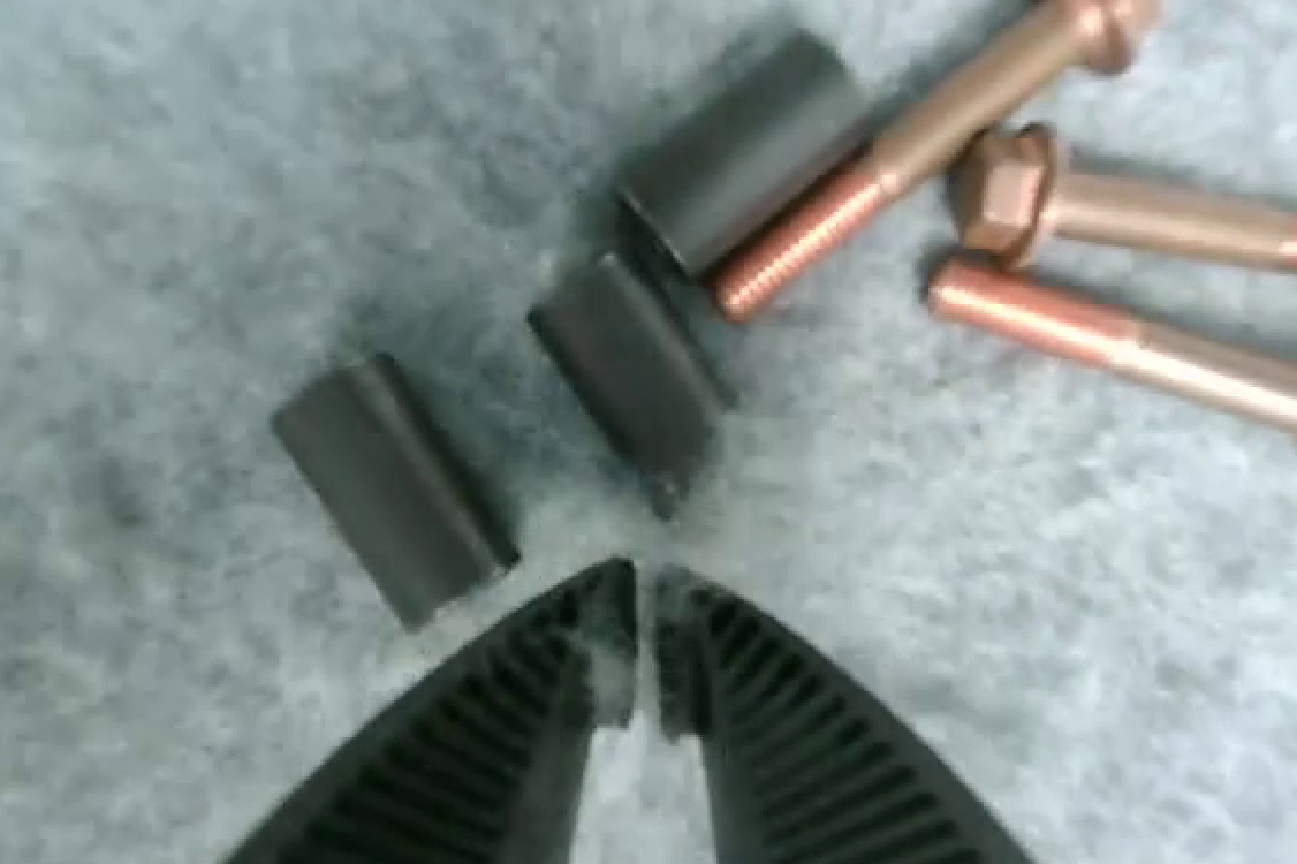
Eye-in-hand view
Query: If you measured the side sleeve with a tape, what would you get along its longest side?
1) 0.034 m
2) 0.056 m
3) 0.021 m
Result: 1
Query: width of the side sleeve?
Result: 0.019 m.
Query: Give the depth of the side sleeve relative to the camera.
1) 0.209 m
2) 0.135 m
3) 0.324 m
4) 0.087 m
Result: 2
